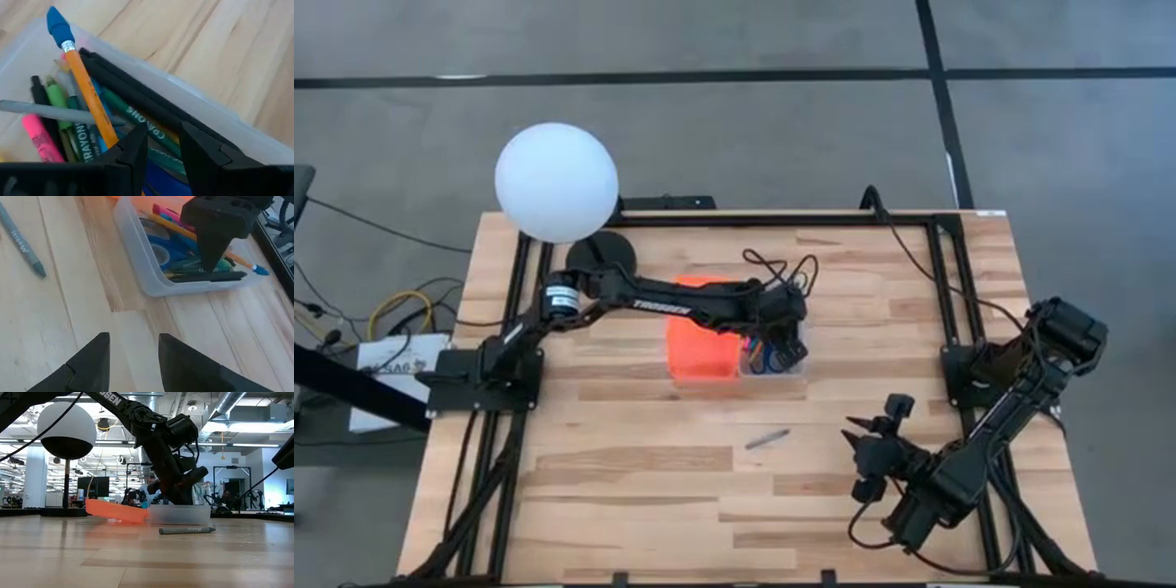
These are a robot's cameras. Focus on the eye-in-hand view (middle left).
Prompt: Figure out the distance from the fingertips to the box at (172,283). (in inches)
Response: 6.2 in.

